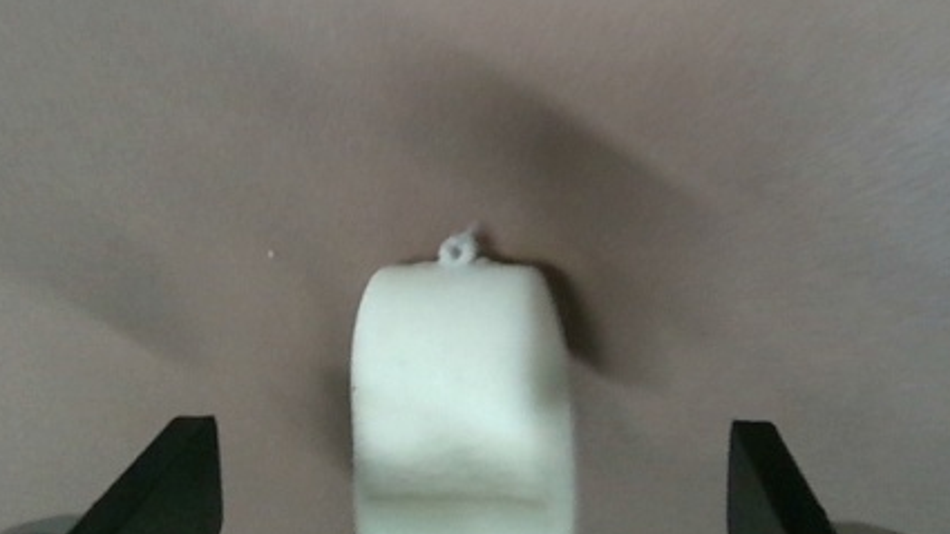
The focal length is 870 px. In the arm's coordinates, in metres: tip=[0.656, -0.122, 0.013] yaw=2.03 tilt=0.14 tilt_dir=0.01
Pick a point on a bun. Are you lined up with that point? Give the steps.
Bun: pixel (466, 436)
Going straight down, the gripper lands at: (473, 471)
Gap right in the picture ≈ 0.001 m
Gap up in the picture ≈ 0.016 m
Picture right, in the arm's axes = (cos(yaw), sin(yaw)) = (cos(2.03), sin(2.03)) = (-0.443, 0.896)
Picture up, in the arm's axes = (-sin(yaw), cos(yaw)) = (-0.896, -0.443)
Move = gap right · picture right + gap up · picture up = 0.001 · (-0.443, 0.896) + 0.016 · (-0.896, -0.443) = (-0.015, -0.006) m
Target = tip + move = (0.656, -0.122) + (-0.015, -0.006) = (0.641, -0.128) m
Length of the move = √((-0.015)² + (-0.006)²) = 0.016 m
Lined up (within 0.02 m)? 0.016 < 0.02, so yes
